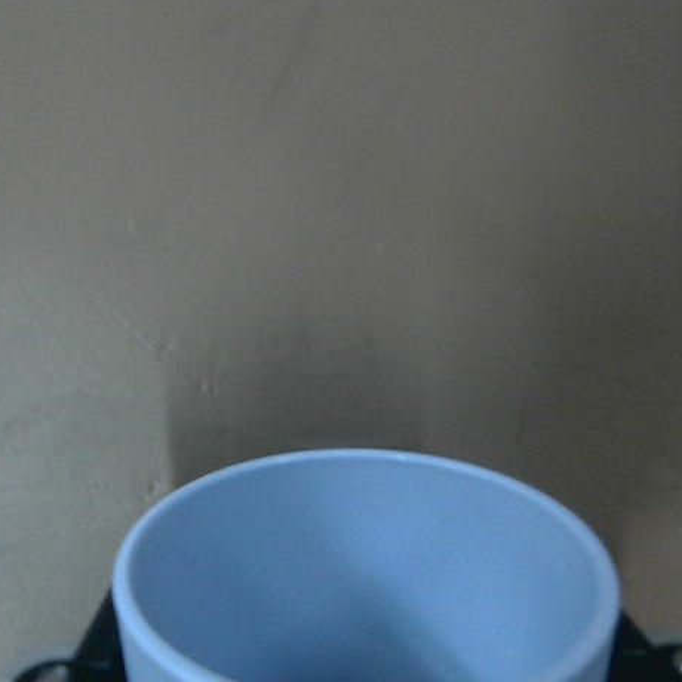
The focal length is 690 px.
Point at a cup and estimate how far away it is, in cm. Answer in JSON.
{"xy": [318, 564], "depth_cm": 14.3}
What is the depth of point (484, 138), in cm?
14.4
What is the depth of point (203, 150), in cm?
14.3
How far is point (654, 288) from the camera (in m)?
0.150
